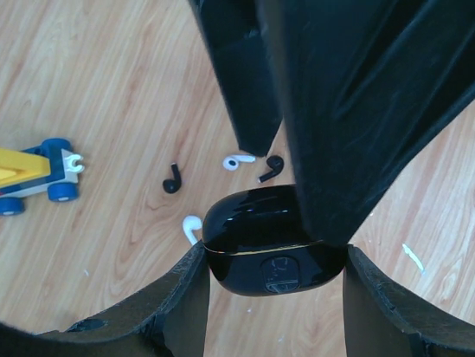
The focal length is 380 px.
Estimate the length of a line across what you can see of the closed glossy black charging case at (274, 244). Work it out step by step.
True span ≈ 4.1 cm
Endpoints: (267, 187), (282, 294)
Span in pixels = √((282 - 267)² + (294 - 187)²) = 108 px
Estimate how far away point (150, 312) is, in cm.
8.3
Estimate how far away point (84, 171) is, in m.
0.395
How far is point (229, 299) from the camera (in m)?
0.360
